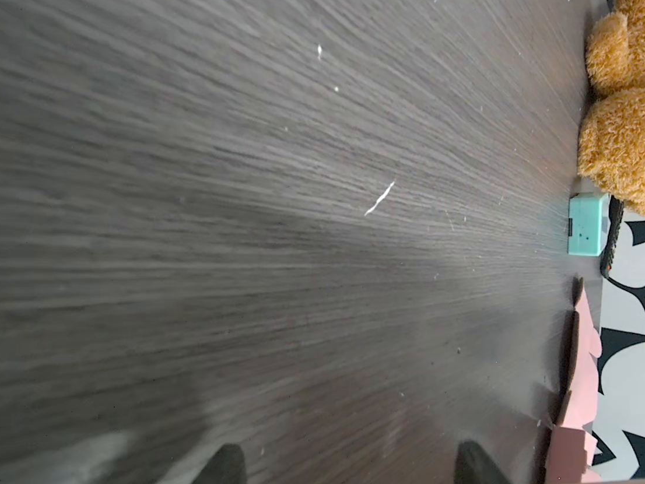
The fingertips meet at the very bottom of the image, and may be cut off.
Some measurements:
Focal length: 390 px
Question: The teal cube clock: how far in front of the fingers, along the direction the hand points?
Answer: Projected onto the approach axis, the distance from the fingertips to the teal cube clock comes to 0.331 m.

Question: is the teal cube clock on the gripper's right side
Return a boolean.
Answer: true

